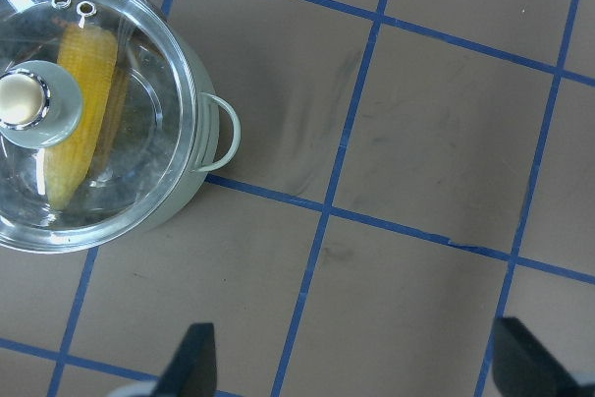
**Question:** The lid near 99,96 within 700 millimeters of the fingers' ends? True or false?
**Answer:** True.

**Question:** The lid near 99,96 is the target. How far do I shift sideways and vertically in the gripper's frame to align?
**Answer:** 22.0 centimeters to the left, 9.4 centimeters up.

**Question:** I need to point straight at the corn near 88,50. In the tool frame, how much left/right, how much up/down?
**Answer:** 22.7 centimeters to the left, 13.7 centimeters up.

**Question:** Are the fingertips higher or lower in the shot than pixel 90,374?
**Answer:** Higher.

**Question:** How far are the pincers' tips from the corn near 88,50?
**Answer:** approx 38.6 centimeters

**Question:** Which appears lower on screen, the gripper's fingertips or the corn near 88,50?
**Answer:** The gripper's fingertips.

